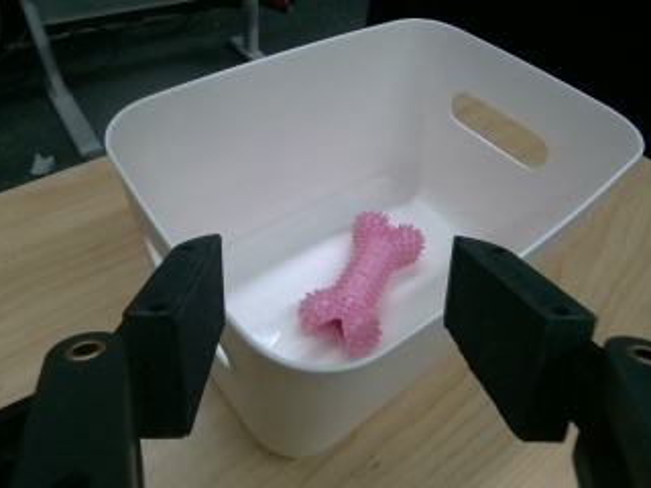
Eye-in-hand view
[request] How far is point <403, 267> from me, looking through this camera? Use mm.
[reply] 355
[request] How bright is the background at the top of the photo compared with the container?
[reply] The background is much darker than the container.
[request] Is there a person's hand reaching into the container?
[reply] No, there is no person's hand in the container.
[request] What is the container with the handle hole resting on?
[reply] It is resting on a light wood-look surface.
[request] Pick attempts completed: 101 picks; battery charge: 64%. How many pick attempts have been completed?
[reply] 101 picks have been completed.
